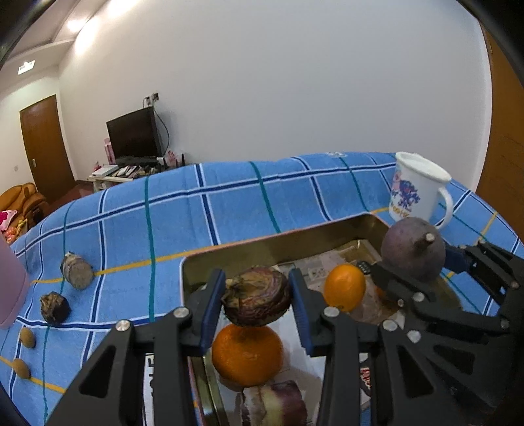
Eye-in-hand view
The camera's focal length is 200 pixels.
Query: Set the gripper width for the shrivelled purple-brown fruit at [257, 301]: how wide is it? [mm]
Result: 38 millimetres
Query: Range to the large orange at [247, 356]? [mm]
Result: 95 millimetres
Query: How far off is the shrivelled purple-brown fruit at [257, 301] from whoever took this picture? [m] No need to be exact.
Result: 0.10 metres
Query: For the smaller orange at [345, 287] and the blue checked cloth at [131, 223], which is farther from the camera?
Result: the blue checked cloth
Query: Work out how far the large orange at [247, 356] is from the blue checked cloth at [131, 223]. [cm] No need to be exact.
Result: 22 centimetres
